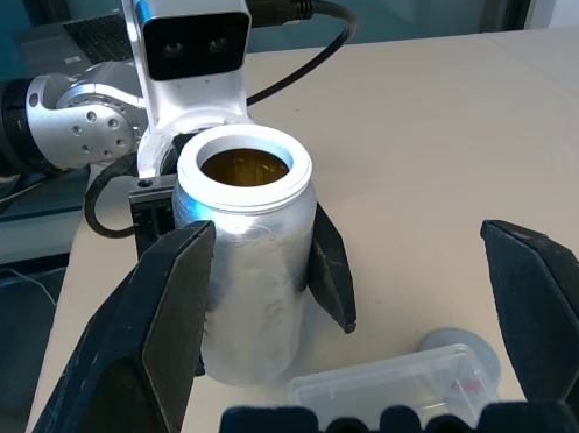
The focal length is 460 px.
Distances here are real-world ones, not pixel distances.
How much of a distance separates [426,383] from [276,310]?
145mm

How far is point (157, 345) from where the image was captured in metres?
0.085

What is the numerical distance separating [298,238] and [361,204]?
10.64 inches

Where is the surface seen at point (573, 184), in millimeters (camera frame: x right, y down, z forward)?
(275, -31, 430)

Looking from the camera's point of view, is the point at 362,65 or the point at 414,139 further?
the point at 362,65

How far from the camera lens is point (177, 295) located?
0.097 m

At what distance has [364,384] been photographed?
27.0 cm

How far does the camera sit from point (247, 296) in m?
0.169

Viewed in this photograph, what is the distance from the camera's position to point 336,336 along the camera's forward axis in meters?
0.311

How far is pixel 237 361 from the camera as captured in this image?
0.633 ft

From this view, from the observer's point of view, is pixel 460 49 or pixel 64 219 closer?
pixel 460 49

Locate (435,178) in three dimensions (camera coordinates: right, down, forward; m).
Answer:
(0.145, -0.038, 0.452)

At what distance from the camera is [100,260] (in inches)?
14.98

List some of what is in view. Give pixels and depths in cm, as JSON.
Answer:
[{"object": "round grey cap", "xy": [484, 352], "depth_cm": 29.2}, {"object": "box", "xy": [395, 389], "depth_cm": 27.3}]

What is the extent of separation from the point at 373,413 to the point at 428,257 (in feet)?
0.462

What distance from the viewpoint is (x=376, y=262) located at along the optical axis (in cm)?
36.3

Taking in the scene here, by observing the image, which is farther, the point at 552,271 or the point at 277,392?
the point at 277,392

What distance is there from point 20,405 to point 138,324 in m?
1.282
